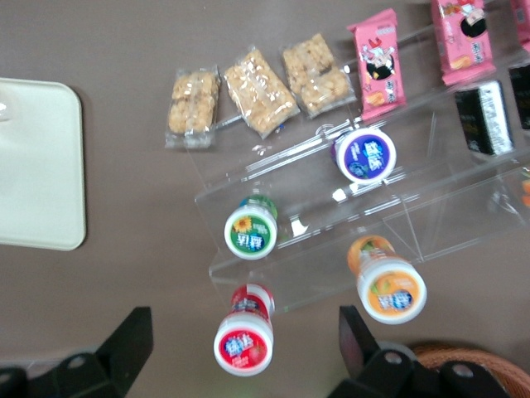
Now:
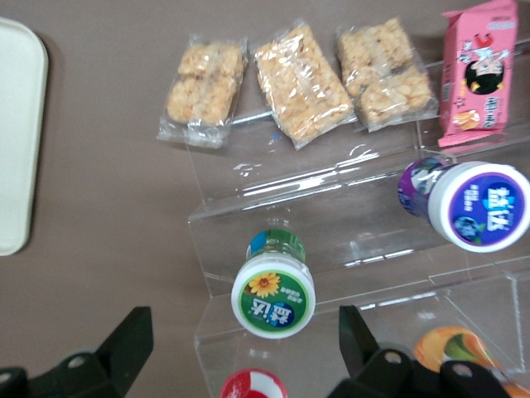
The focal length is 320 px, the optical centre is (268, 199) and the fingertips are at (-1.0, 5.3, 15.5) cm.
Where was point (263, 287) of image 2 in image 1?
[242, 225]
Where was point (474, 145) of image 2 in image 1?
[385, 115]
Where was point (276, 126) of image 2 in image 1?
[246, 125]
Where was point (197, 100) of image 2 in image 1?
[188, 116]
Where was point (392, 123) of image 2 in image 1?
[325, 109]
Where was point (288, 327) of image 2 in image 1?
[262, 249]
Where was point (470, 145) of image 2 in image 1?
[383, 115]
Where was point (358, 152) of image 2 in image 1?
[309, 133]
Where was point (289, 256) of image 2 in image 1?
[256, 205]
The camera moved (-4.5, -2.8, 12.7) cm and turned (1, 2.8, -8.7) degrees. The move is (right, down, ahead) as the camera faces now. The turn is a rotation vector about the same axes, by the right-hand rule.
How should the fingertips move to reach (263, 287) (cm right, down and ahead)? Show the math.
Match in image 1: (242, 225)
Lens distortion: small
With the camera's turn undone = (242, 225) rotated by (-1, -2.8, 8.7) degrees = (222, 225)
Disparity in y = 225 - 287 = -62 px
Pixels from centre = 225 - 199 = 26 px
Depth = (focal length × move down - pixels from centre × move ahead) / disparity = (320 × (-2.8) - 26 × 12.7) / (-62) = (-896 - 330.2) / (-62) = -1226.2 / (-62) = 19.8 cm
Right of the camera = (x - centre x) × depth / focal length = (263 - 268) × 19.8 / 320 = -0.3 cm
Down from the camera = (y - centre y) × depth / focal length = (287 - 199) × 19.8 / 320 = 5.4 cm
Offset = (right, down, depth) - fingertips = (-0.3, 5.4, 19.8) - (-1.0, 5.3, 15.5) = (0.7, 0.1, 4.3) cm
Would closing now pinch that exact spot? no
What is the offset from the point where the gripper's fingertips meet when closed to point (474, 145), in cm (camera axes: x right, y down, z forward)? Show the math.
Match in image 1: (385, 115)
Lens distortion: small
With the camera's turn undone = (385, 115) rotated by (-1, -2.8, 8.7) degrees = (378, 139)
Disparity in x = 378 - 474 = -96 px
Pixels from centre = 378 - 268 = 110 px
Depth = (focal length × move right - pixels from centre × move ahead) / disparity = (320 × (-4.5) - 110 × 12.7) / (-96) = (-1440 - 1397) / (-96) = -2837 / (-96) = 29.6 cm
Right of the camera ≈ 19.2 cm
Down from the camera ≈ -5.1 cm
Offset = (right, down, depth) - fingertips = (19.2, -5.1, 29.6) - (-1.0, 5.3, 15.5) = (20.2, -10.4, 14.1) cm
Would closing now pinch that exact spot? no
